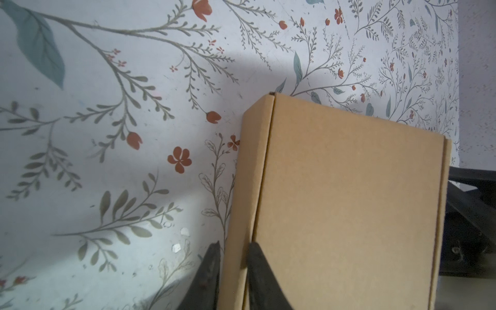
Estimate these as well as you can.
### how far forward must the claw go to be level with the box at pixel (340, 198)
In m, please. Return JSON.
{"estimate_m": 0.027}

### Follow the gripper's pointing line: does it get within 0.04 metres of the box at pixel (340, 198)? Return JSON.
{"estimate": false}

